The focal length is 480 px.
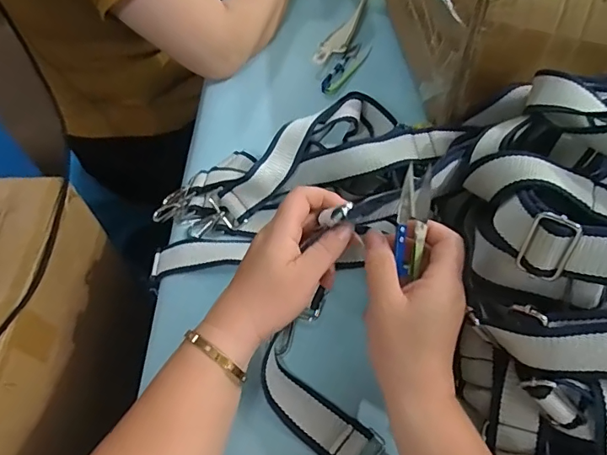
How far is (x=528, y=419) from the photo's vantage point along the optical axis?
34.2cm

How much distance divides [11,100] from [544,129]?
142.0 cm

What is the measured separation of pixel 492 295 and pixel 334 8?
56.9cm

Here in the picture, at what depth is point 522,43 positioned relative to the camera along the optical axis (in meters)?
0.424

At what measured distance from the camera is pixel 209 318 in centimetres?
34.3

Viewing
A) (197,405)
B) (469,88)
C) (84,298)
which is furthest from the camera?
(84,298)

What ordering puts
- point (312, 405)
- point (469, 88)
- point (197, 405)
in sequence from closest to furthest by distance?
point (197, 405)
point (312, 405)
point (469, 88)

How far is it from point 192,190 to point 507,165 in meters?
0.312

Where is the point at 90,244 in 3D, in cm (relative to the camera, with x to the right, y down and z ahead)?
(-28.3, 2.3, 63.8)

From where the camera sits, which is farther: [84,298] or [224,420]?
[84,298]

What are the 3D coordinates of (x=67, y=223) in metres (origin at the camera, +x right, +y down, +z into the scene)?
(-0.292, -0.005, 0.593)

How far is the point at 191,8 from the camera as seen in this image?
53.2 cm

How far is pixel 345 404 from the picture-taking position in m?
0.393

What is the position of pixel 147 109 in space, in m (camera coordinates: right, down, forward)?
(-0.245, -0.184, 0.753)

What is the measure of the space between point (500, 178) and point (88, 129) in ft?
2.060

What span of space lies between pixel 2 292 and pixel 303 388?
357 millimetres

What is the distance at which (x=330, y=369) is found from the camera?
16.16 inches

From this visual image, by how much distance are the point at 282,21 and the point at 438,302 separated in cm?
55.7

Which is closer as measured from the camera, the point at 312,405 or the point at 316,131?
the point at 312,405

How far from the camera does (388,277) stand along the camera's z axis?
0.318m

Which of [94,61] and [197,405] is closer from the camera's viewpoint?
[197,405]

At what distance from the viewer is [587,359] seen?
0.976 feet

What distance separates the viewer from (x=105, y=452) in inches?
12.44
